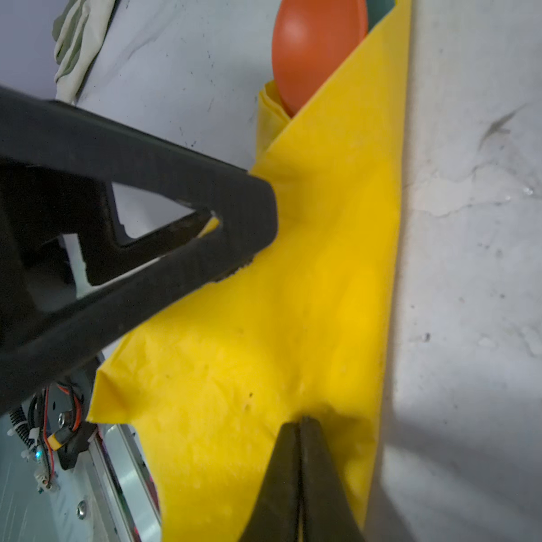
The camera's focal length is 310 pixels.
> What horizontal-and-vertical displacement aligns the gripper with the orange spoon? In inches, please.
Right: 0.4 inches, up: 4.2 inches.
> To line the hand up with the half-rolled yellow paper napkin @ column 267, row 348, how far left or right, and how far up or down? In inches, please.
Left: 0.3 inches, up: 0.7 inches.
> How much more forward travel do the fingers need to be level with the orange spoon? In inches, please.
2.2 inches.
